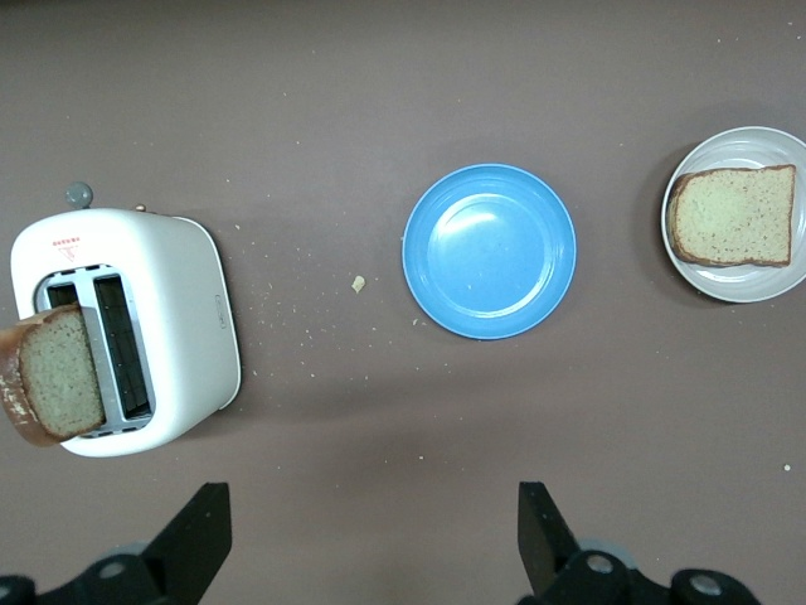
Prompt: Is the blue plate near (488,238) to the right of the toaster near (144,274) or to the left of it, in the image?
Response: right

Prompt: Approaching the toaster near (144,274): gripper down or up in the image?
Response: up

Prompt: For the gripper to move toward the blue plate near (488,238), is the correct image-space direction up or down?
Response: up

Prompt: Would the fingertips move past the toaster near (144,274) with the gripper advancing 0.16 m? Return a boolean.
Response: false

